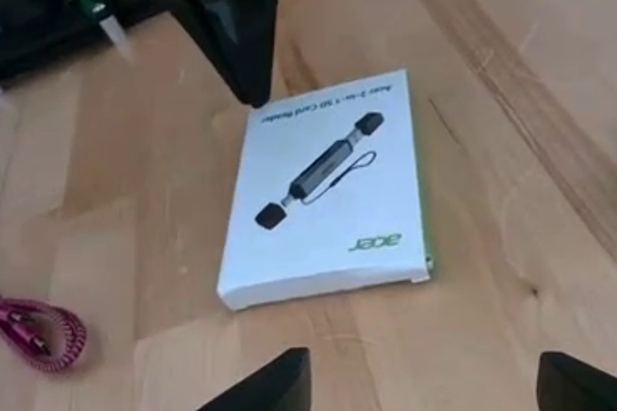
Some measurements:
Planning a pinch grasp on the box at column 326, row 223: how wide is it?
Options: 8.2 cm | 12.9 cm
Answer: 8.2 cm
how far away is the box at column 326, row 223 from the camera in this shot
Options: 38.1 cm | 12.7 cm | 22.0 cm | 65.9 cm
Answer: 22.0 cm
